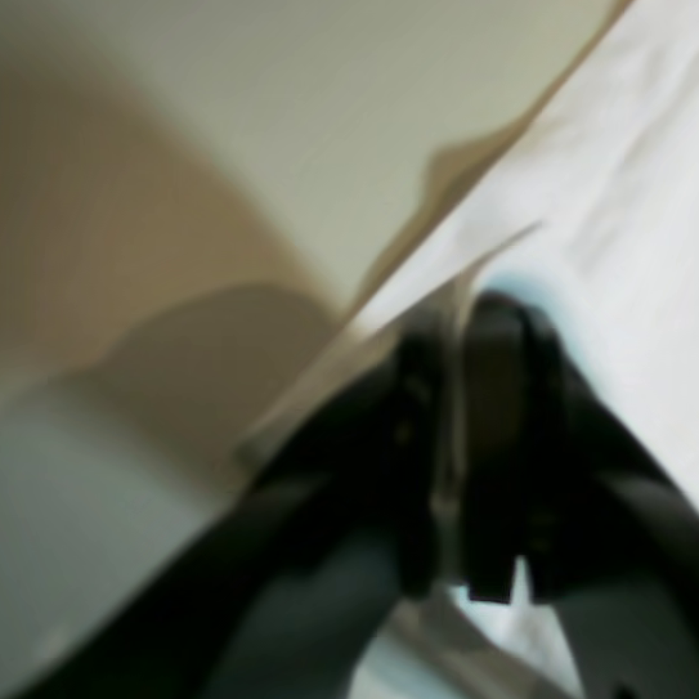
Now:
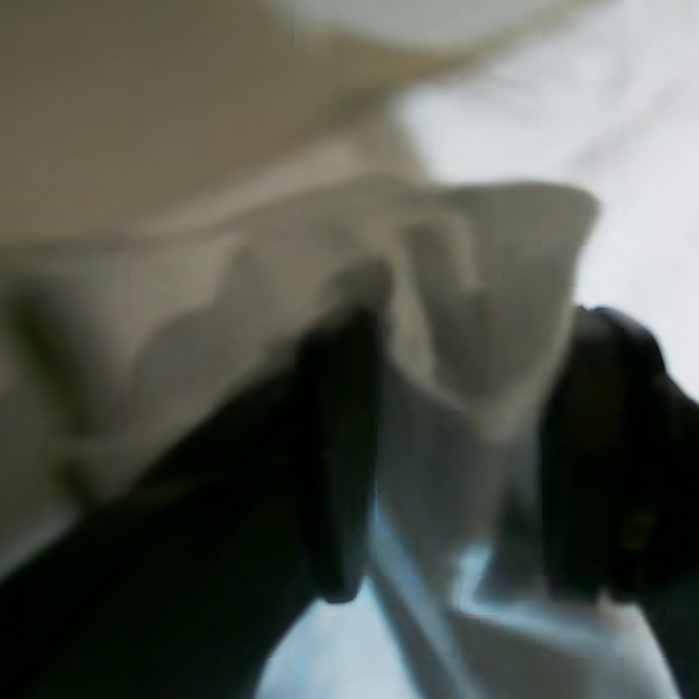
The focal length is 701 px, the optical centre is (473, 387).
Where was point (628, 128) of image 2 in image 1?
[677, 95]
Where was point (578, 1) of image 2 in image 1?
[610, 14]
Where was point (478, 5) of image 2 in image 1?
[533, 54]
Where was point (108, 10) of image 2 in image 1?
[317, 160]
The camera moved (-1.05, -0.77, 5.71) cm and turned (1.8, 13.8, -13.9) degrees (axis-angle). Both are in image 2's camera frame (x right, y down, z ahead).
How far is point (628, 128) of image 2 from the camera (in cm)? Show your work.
In image 1: (677, 95)
Lens distortion: small
With the camera's turn undone = (677, 95) rotated by (-1.8, -13.8, 13.9) degrees = (560, 168)
Parallax in x = 560 - 628 = -68 px
Pixels from centre = 560 - 473 = 87 px
Depth = (focal length · move right - pixels from centre · move ahead) / parallax = (701 · (-1.05) - 87 · 5.71) / (-68) = (-736.05 - 496.77) / (-68) = -1232.82 / (-68) = 18.1 cm
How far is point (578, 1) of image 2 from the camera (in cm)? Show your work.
In image 1: (610, 14)
Lens distortion: small
With the camera's turn undone = (610, 14) rotated by (-1.8, -13.8, 13.9) degrees = (519, 74)
Parallax in y = 74 - 1 = 73 px
Pixels from centre = 74 - 387 = -313 px
Depth = (focal length · move down - pixels from centre · move ahead) / parallax = (701 · (-0.77) - (-313) · 5.71) / 73 = (-539.77 - (-1787.23)) / 73 = 1247.46 / 73 = 17.1 cm
